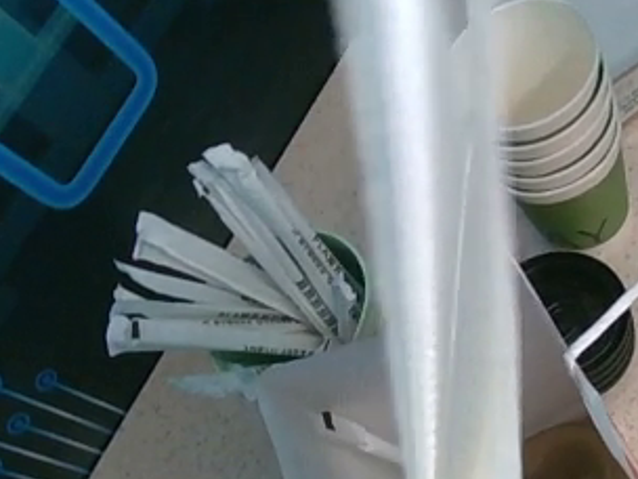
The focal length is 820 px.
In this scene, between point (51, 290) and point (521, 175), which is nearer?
point (521, 175)

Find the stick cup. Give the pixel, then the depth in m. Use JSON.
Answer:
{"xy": [330, 282], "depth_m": 0.484}

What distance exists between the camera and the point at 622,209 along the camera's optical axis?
0.526 metres

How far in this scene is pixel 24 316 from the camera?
612mm

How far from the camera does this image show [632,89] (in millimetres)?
561

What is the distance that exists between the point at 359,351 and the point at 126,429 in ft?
1.412

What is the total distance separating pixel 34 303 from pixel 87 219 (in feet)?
0.233

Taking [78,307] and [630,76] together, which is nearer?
[630,76]

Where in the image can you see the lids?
[580,309]

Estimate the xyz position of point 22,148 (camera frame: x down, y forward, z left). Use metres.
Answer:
(-0.060, 0.580, 0.197)

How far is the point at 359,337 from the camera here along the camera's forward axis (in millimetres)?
437

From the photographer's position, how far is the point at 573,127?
42.7cm

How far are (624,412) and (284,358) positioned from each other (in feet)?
0.714

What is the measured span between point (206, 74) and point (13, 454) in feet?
1.068

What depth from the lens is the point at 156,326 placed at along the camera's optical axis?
44.3cm

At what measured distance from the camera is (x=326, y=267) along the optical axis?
18.92 inches

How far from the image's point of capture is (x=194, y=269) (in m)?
0.477

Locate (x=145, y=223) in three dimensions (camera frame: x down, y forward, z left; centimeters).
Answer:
(-0.8, 47.1, 9.5)

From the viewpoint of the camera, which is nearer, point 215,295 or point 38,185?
point 215,295
